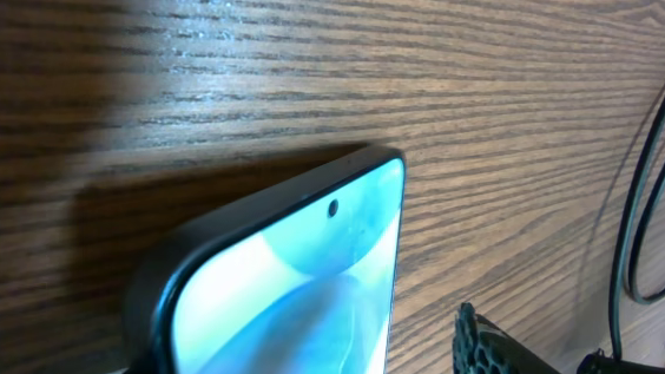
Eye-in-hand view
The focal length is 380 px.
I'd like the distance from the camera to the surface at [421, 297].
It's roughly 135 millimetres from the lens.
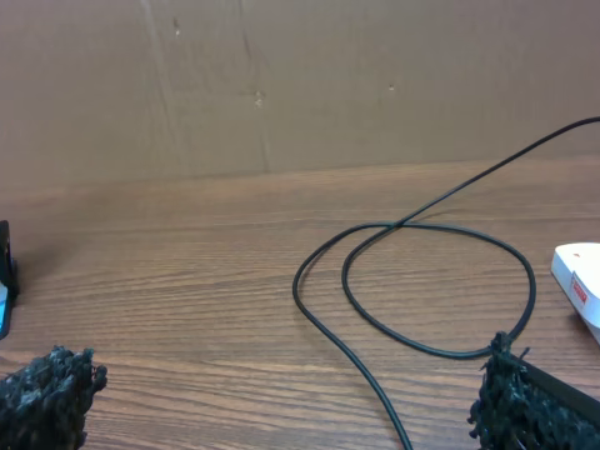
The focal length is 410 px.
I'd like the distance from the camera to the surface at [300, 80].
It's roughly 576 millimetres from the lens.
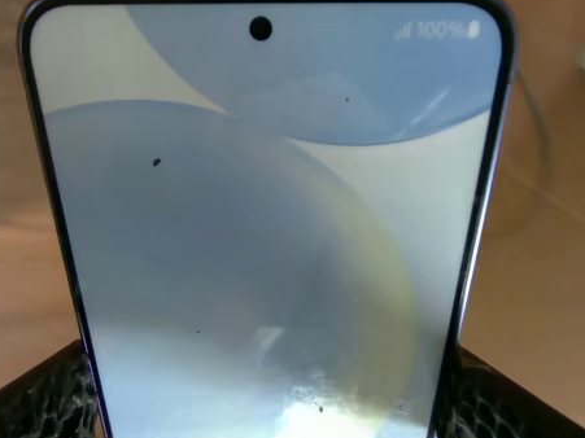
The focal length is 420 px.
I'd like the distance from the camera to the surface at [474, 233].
It's roughly 77 millimetres from the lens.
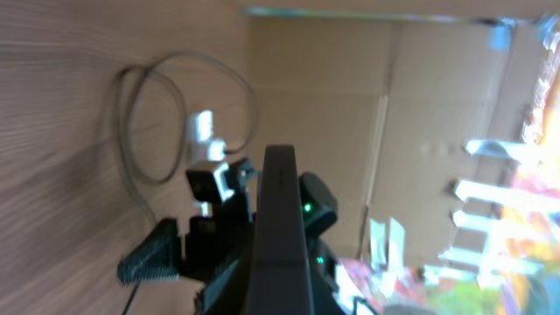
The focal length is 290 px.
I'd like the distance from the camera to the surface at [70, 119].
It's roughly 304 millimetres from the lens.
